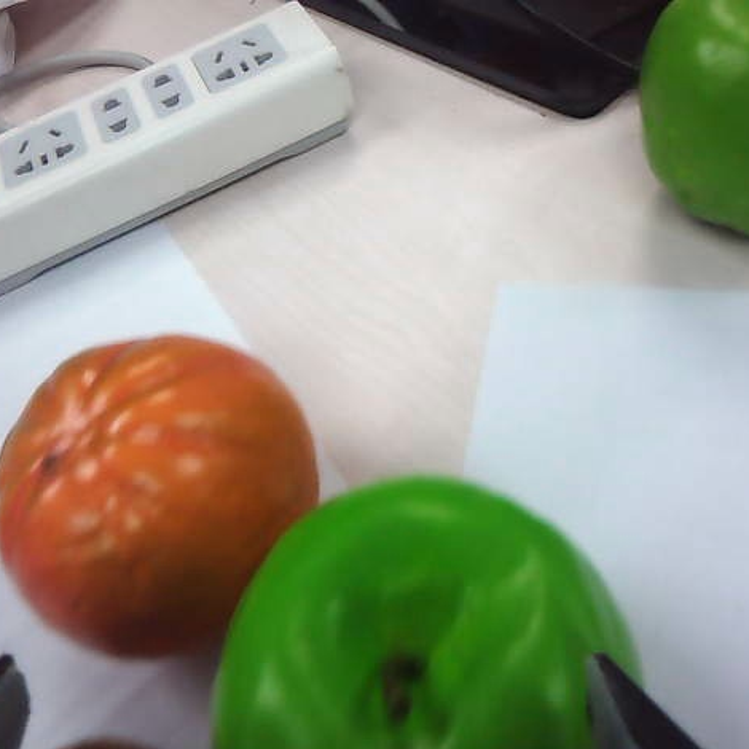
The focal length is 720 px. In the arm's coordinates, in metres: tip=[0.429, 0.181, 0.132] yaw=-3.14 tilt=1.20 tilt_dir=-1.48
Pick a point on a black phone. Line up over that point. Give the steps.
Black phone: pixel (561, 54)
Going straight down, the gripper lands at: (350, 711)
Error right in the image: about 0.066 m
Error up in the image: about 0.258 m
Image right, in the arm's axes = (cos(yaw), sin(yaw)) = (cos(-3.14), sin(-3.14)) = (-1.000, -0.002)
Image up, in the arm's axes = (-sin(yaw), cos(yaw)) = (0.002, -1.000)
Move = error right * image right + error up * image up = 0.066 * (-1.000, -0.002) + 0.258 * (0.002, -1.000) = (-0.065, -0.258) m
Target = tip + move = (0.429, 0.181) + (-0.065, -0.258) = (0.364, -0.077) m
Distance to move = sqrt((-0.065)^2 + (-0.258)^2) = 0.266 m
Lined up already (within 0.02 m)? 0.266 >= 0.02, so no
